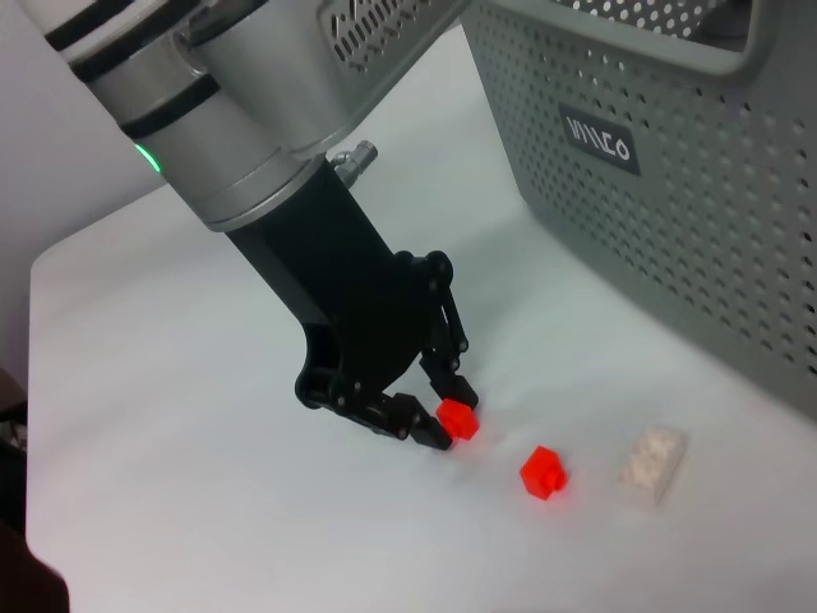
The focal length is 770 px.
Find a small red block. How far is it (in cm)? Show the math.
Location: (458, 422)
Opposite edges: (441, 402), (473, 435)
Apparent size = √((473 − 441)² + (435 − 402)²) = 46 px
Real size ≈ 2.2 cm
Distance = focal length × real size / apparent size = 770 × 2.2 / 46 = 36.8 cm
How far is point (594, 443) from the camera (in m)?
0.34
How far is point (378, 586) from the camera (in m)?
0.33
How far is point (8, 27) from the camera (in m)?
0.65
